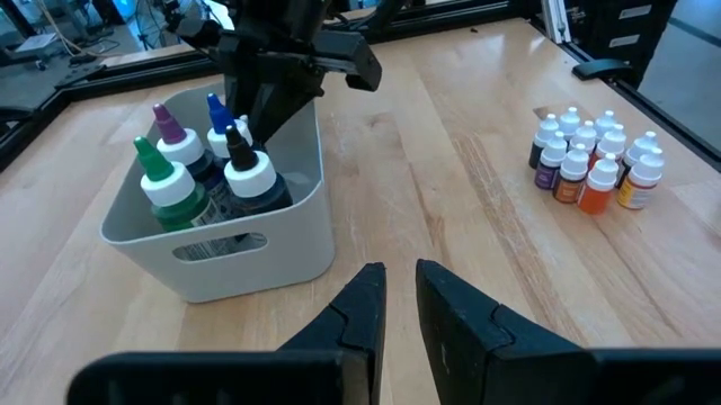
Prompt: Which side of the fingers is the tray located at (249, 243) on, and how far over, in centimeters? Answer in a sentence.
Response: The TCP must translate sideways to align with the tray located at (249, 243), by 8.3 cm left.

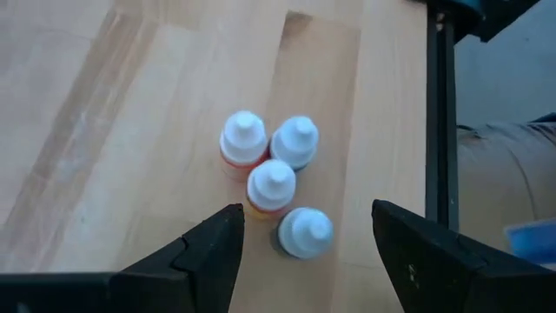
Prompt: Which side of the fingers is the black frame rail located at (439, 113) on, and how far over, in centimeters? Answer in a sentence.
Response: The TCP must translate sideways to align with the black frame rail located at (439, 113), by 8.2 cm right.

